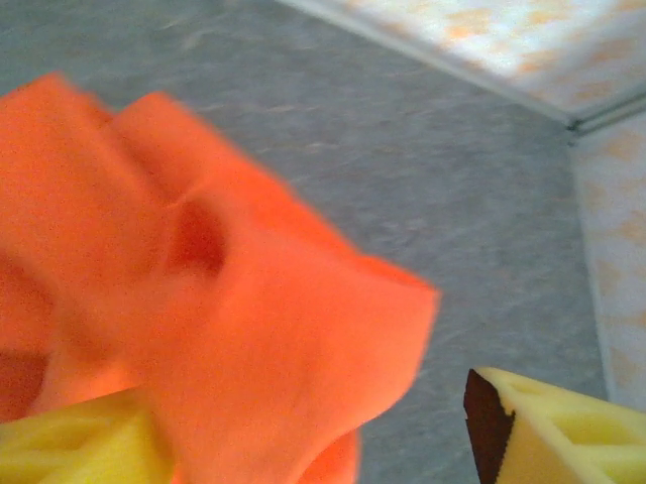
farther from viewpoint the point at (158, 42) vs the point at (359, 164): the point at (359, 164)
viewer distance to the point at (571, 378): 51.0 cm
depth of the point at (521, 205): 53.0 cm
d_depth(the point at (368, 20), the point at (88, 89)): 17.0 cm
